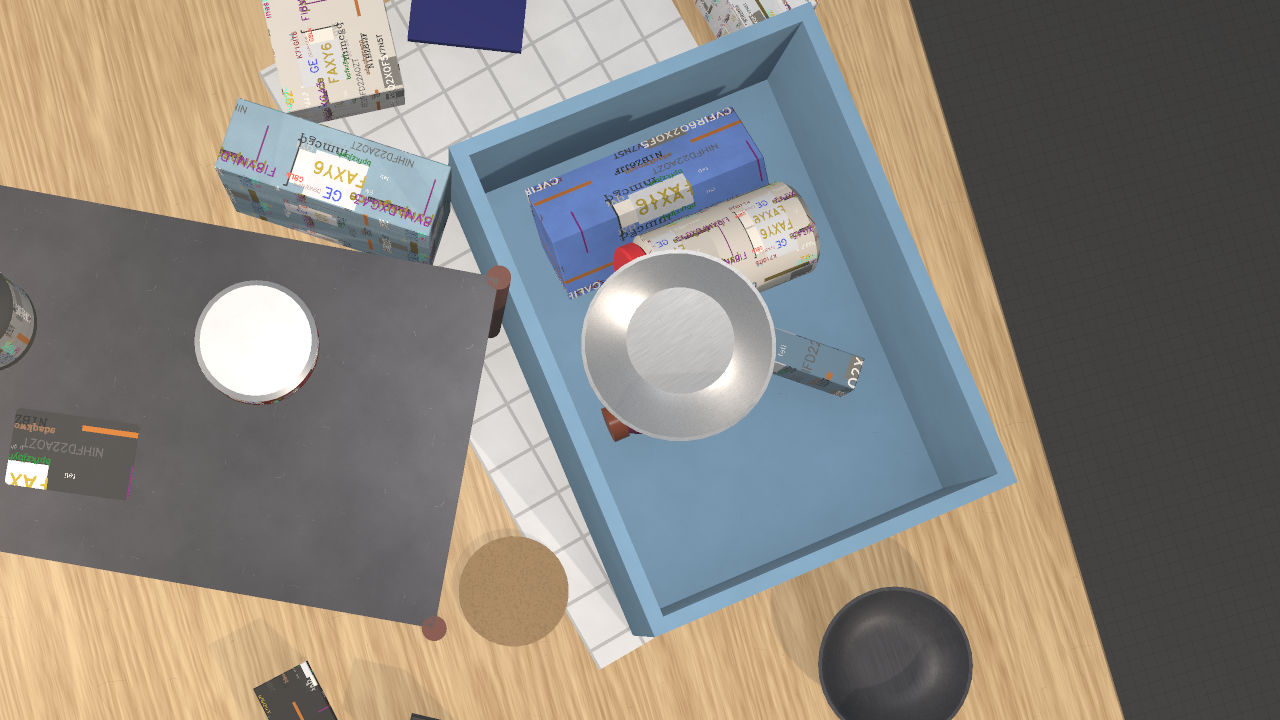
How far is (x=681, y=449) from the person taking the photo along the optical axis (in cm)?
216.9

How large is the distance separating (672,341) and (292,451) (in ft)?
1.159

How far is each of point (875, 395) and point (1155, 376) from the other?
879 millimetres

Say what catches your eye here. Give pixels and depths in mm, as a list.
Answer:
- card [72, 454]: 1814 mm
- box [334, 184]: 1955 mm

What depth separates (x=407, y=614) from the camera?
71.73 inches

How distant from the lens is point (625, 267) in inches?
79.16

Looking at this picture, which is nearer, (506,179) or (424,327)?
(424,327)

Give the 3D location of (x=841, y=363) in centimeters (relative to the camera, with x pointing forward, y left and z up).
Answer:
(211.2, -16.4, -0.3)

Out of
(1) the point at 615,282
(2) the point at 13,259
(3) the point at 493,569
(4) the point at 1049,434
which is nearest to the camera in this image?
(2) the point at 13,259

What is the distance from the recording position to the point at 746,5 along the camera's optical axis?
6.866 feet

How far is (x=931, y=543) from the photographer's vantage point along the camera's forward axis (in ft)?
7.157

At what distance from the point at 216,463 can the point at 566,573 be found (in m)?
0.421

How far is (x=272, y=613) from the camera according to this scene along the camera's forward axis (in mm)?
2134

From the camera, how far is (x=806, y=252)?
2078 millimetres

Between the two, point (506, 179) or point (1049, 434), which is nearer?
point (506, 179)

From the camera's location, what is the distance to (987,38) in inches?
118.01

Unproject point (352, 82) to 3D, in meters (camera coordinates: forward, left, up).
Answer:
(2.110, 0.234, 0.226)

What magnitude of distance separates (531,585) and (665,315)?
0.271 m
